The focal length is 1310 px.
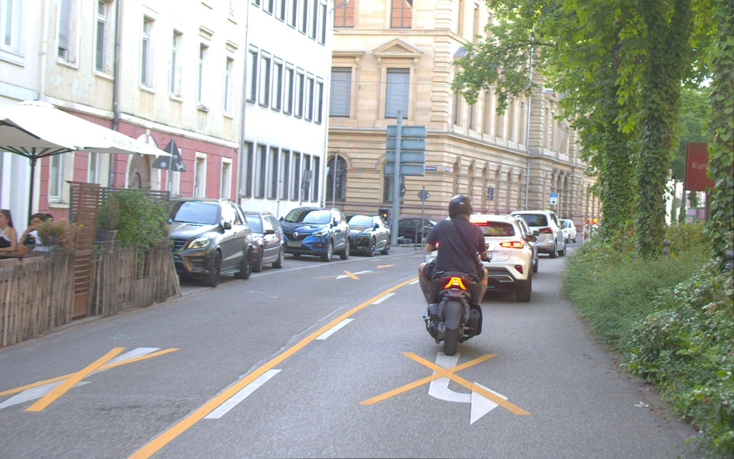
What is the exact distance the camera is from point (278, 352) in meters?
14.2

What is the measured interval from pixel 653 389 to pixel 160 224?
10.9 m

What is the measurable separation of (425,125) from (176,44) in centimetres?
2185

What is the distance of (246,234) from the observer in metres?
26.8

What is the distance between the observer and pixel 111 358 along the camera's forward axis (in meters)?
13.5

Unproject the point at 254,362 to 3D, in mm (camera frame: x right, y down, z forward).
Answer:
(-1121, 1389, 13319)

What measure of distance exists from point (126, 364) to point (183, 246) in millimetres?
8843

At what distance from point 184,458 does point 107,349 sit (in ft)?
21.4

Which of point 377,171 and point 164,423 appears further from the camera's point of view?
point 377,171

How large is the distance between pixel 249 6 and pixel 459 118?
1091 inches

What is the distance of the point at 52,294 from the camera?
616 inches

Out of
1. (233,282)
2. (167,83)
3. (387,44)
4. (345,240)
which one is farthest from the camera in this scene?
(387,44)

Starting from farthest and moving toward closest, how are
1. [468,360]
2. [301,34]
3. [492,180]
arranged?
[492,180]
[301,34]
[468,360]

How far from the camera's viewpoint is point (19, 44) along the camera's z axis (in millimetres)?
27370

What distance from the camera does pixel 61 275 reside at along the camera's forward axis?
1602 centimetres

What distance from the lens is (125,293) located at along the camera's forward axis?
62.0 ft

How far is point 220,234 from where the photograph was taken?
25192mm

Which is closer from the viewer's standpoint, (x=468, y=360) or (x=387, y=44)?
(x=468, y=360)

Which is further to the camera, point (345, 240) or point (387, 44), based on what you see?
point (387, 44)

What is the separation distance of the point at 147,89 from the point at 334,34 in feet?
81.3

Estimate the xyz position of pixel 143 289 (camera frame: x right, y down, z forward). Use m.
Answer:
(-3.37, 0.98, 20.00)

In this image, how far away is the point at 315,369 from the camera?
12581 mm

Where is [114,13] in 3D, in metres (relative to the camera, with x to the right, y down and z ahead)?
(-6.32, -5.29, 33.15)
